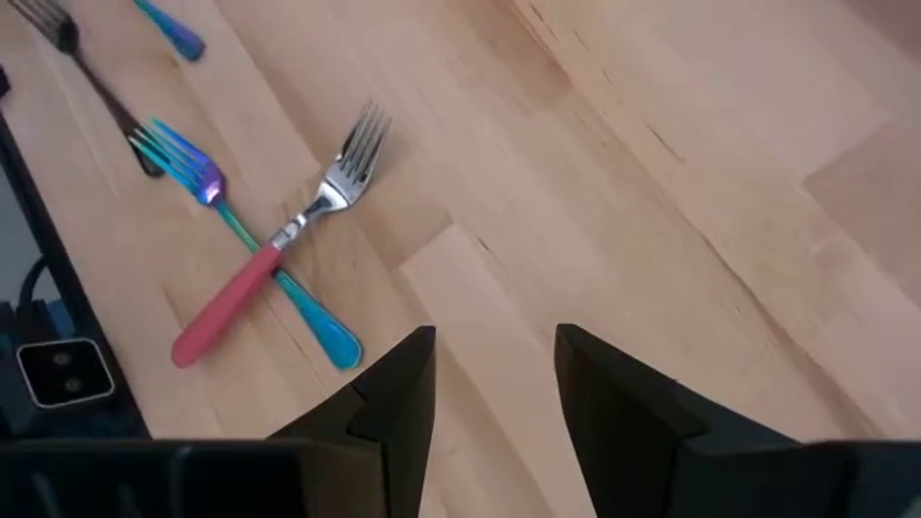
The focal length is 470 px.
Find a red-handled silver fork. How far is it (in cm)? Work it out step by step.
Position in the image: (347, 177)
Endpoints: (190, 364), (389, 118)
Apparent size = √((389 − 190)² + (364 − 118)²) = 316 px
Actual size ≈ 18.3 cm
Depth = focal length × actual size ÷ apparent size = 470 × 18.3 ÷ 316 = 27.2 cm
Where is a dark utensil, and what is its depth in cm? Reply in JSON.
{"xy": [65, 30], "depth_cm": 34.4}
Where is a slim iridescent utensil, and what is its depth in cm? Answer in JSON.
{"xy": [164, 146], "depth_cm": 29.9}
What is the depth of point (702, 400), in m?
0.070
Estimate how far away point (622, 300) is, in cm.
22.2
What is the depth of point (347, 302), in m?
0.259
